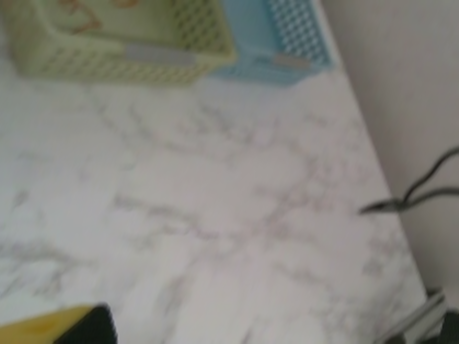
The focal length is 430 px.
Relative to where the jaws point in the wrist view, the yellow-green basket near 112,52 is 0.2 inches up.
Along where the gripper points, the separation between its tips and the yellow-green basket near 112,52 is 11.9 inches.
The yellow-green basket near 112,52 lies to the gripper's left.
